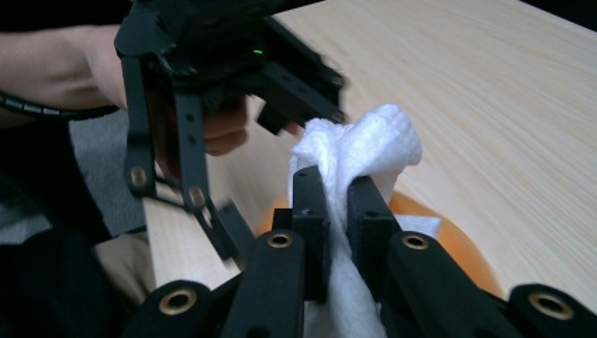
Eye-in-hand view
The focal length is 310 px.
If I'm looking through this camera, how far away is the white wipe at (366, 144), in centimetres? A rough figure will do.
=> I'd say 9 centimetres.
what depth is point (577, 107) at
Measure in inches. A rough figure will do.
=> It's roughly 13 inches from the lens.
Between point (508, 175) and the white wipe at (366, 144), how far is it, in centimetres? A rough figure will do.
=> Approximately 25 centimetres.
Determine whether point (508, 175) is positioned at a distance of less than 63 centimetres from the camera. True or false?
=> true
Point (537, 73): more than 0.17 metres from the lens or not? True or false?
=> true
